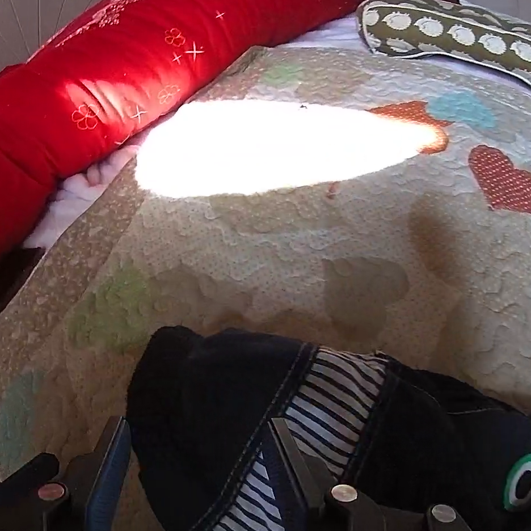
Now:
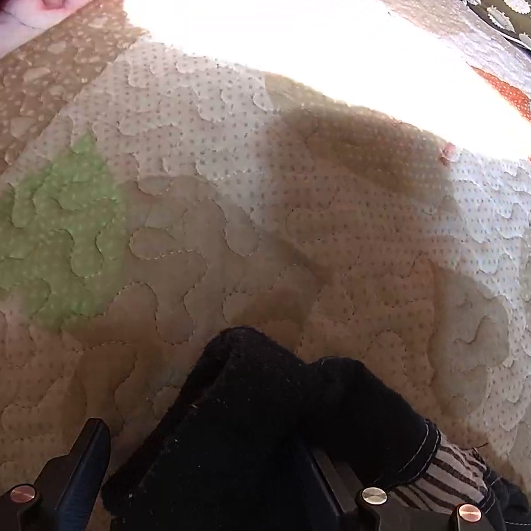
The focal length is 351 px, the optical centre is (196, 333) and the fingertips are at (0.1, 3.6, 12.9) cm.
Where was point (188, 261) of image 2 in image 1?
[182, 306]
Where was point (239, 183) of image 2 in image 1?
[203, 262]
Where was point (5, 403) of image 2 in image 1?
[94, 392]
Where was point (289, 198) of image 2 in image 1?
[228, 260]
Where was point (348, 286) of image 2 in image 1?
[266, 293]
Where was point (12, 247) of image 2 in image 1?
[97, 321]
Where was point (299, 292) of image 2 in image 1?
[240, 304]
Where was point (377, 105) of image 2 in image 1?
[278, 184]
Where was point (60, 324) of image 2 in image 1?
[123, 349]
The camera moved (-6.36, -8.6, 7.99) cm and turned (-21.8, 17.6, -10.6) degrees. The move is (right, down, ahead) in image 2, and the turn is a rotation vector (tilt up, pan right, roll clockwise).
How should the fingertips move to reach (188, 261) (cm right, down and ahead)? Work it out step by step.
In image 1: (182, 306)
Lens distortion: small
Without the rotation = (182, 306) rotated by (21.8, -17.6, 10.6) degrees = (80, 139)
Shift in y = 139 - 261 = -122 px
Pixels from centre = 139 - 333 = -194 px
Depth = (focal length * move down - pixels from centre * move ahead) / shift = (351 * (-8.6) - (-194) * 7.99) / (-122) = (-3018.6 - (-1550.06)) / (-122) = -1468.54 / (-122) = 12.0 cm
Right of the camera = (x - centre x) * depth / focal length = (188 - 196) * 12.0 / 351 = -0.3 cm
Down from the camera = (y - centre y) * depth / focal length = (261 - 333) * 12.0 / 351 = -2.5 cm
Offset = (right, down, depth) - fingertips = (-0.3, -2.5, 12.0) - (0.1, 3.6, 12.9) = (-0.4, -6.1, -0.9) cm
Is that point where the fingertips would close? no
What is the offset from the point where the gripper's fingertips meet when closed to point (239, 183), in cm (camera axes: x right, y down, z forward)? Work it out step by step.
In image 1: (203, 262)
Lens distortion: significant, but it mostly cancels in the depth
Without the rotation = (203, 262) rotated by (21.8, -17.6, 10.6) degrees = (114, 88)
Shift in x = 114 - 239 = -125 px
Pixels from centre = 114 - 196 = -82 px
Depth = (focal length * move right - pixels from centre * move ahead) / shift = (351 * (-6.36) - (-82) * 7.99) / (-125) = (-2232.36 - (-655.18)) / (-125) = -1577.18 / (-125) = 12.6 cm
Right of the camera ~ 1.7 cm
Down from the camera ~ -5.8 cm
Offset = (right, down, depth) - fingertips = (1.7, -5.8, 12.6) - (0.1, 3.6, 12.9) = (1.6, -9.4, -0.3) cm
Is that point where the fingertips would close? no
